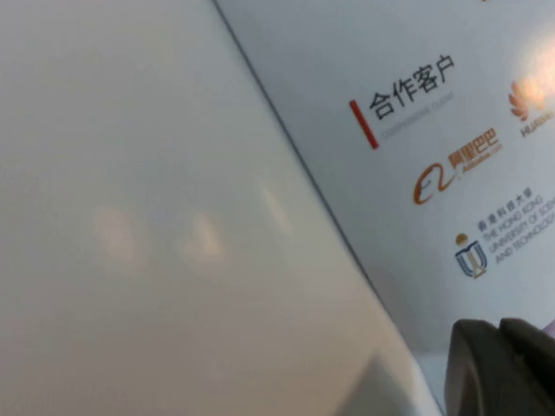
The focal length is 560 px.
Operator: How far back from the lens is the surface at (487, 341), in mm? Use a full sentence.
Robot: The camera sees the surface at (487, 341) at a depth of 99 millimetres.
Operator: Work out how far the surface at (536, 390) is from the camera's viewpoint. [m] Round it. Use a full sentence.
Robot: The distance from the camera to the surface at (536, 390) is 0.08 metres.
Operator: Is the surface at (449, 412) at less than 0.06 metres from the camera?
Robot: No
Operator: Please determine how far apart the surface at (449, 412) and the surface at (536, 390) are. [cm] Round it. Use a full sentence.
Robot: As the crow flies, the surface at (449, 412) to the surface at (536, 390) is 3 centimetres.
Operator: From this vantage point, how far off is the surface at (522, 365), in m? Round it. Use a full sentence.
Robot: The distance from the camera to the surface at (522, 365) is 0.09 metres.
